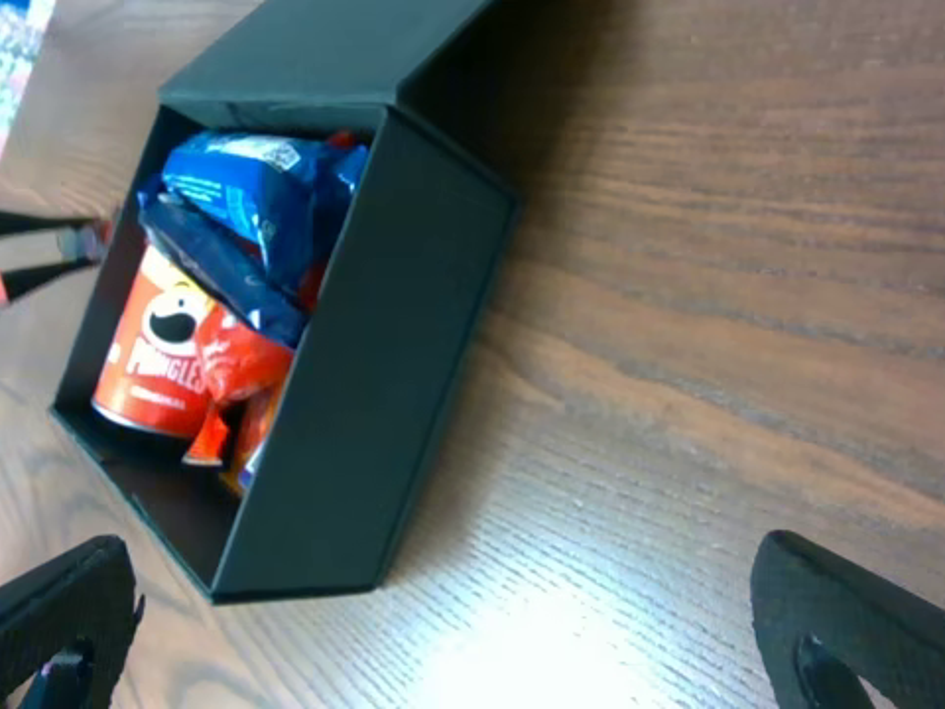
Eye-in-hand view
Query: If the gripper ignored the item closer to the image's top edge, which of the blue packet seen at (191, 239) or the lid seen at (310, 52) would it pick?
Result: the blue packet
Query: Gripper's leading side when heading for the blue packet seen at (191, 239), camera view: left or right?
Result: left
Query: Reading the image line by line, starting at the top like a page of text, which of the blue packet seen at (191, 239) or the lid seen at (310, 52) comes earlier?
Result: the lid
